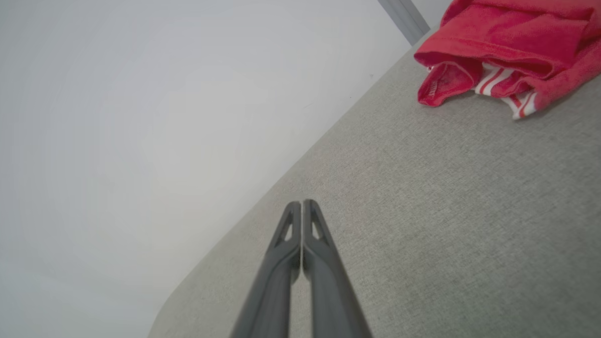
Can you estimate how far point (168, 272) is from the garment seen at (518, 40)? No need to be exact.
90 centimeters
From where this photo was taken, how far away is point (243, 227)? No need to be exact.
45 centimeters
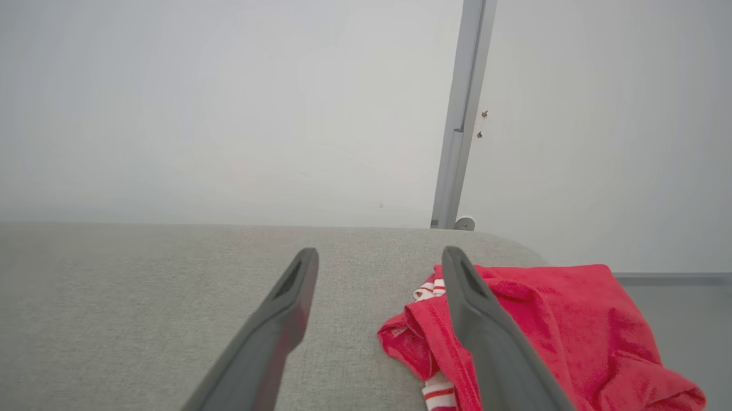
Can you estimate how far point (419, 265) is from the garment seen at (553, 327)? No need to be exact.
16 centimeters
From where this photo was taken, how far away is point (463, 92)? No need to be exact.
56 centimeters
